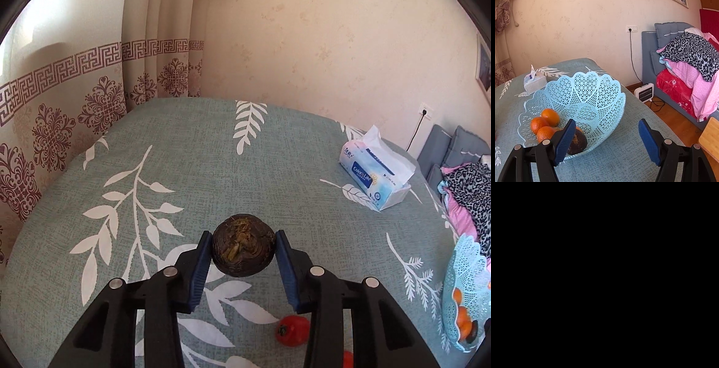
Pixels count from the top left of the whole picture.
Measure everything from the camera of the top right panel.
(1) Compute the depth of the dark brown fruit at [577, 143] in camera coordinates. I need it in centimetres. Round it. Spell it out.
Solution: twelve centimetres
(2) Say the depth of the light blue lattice basket at [590, 90]. I need it in centimetres. Round it. Spell it out.
Solution: twenty-six centimetres
(3) how far away is the light blue lattice basket at [590, 90] from the dark brown fruit at [577, 143]
I need it in centimetres. Round it. Spell it out.
Solution: fifteen centimetres
